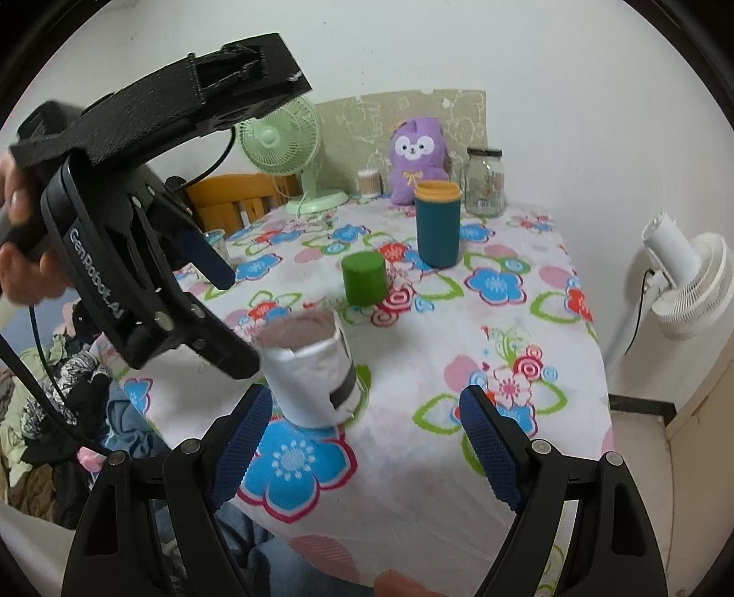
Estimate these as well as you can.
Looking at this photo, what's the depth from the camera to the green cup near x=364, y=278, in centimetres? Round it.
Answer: roughly 30 centimetres
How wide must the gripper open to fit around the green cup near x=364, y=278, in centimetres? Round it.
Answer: roughly 5 centimetres
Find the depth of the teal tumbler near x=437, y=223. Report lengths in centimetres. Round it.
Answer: roughly 33 centimetres
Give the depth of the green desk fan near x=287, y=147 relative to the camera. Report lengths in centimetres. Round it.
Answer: roughly 53 centimetres
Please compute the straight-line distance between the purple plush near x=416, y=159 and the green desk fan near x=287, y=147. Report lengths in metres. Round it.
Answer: roughly 0.29 metres
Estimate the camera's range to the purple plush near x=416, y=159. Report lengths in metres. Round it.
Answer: roughly 0.55 metres
